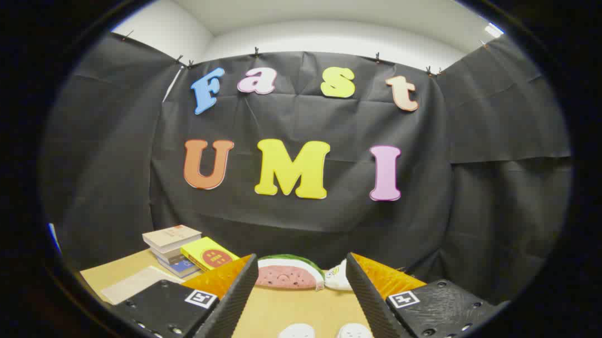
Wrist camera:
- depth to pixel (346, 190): 82.8 centimeters
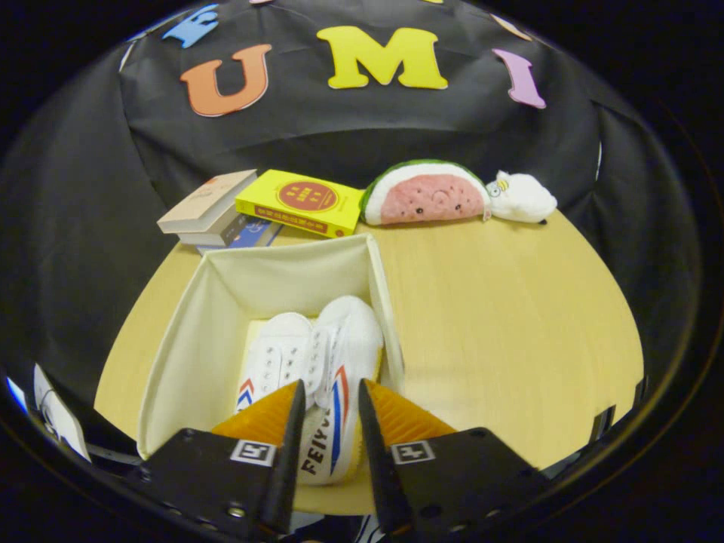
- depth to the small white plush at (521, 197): 45.0 centimeters
